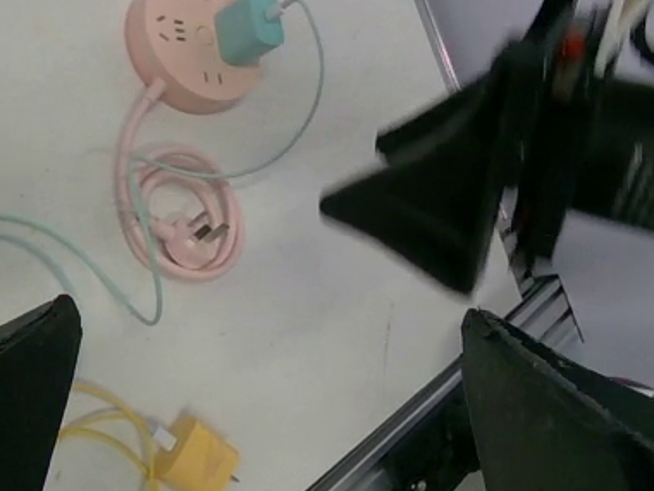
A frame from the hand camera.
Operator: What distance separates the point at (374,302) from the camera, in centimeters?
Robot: Roughly 60.5 cm.
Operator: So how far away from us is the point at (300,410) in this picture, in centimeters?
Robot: I'd say 52.2 cm.
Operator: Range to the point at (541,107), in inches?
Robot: Roughly 8.9 in.
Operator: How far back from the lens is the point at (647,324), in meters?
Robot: Roughly 0.796 m.
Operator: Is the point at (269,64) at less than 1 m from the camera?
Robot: Yep.
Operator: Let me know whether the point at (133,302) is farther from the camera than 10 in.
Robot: Yep.
